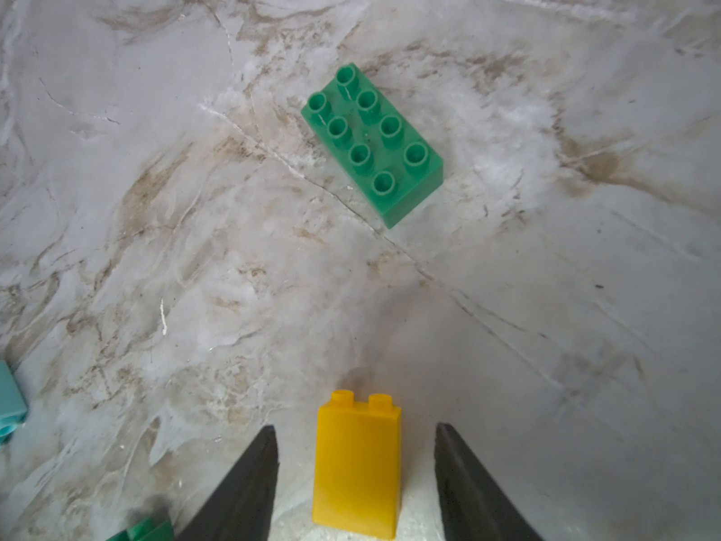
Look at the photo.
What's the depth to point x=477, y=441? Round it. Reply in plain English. From the lens, point x=477, y=441 is about 12 cm away.
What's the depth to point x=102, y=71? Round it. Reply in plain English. From the lens, point x=102, y=71 is about 21 cm away.
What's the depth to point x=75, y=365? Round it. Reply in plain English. From the lens, point x=75, y=365 is about 17 cm away.
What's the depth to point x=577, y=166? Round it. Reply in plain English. From the lens, point x=577, y=166 is about 12 cm away.
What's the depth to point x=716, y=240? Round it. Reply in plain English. From the lens, point x=716, y=240 is about 11 cm away.
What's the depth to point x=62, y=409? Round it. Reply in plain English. From the lens, point x=62, y=409 is about 17 cm away.
